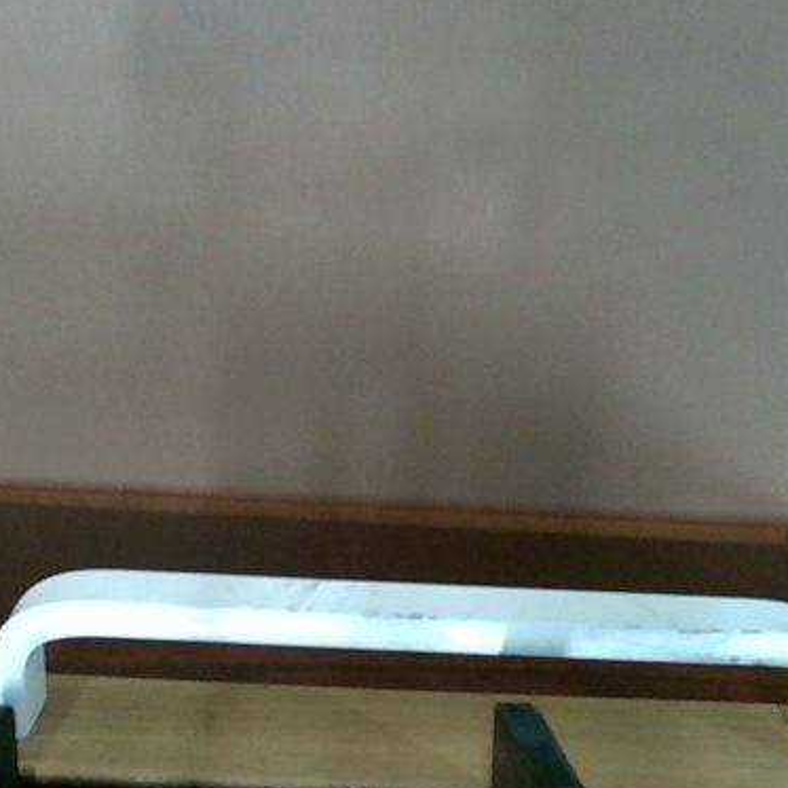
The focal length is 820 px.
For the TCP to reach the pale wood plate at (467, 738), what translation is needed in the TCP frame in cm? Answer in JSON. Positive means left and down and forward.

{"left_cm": -4.3, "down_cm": -0.3, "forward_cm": -0.2}

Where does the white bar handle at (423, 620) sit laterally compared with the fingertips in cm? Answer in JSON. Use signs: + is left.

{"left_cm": -3.1}

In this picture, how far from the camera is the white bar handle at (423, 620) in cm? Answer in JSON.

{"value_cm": 13.9}

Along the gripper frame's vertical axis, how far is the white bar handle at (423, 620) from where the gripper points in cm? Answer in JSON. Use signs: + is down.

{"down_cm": -3.3}

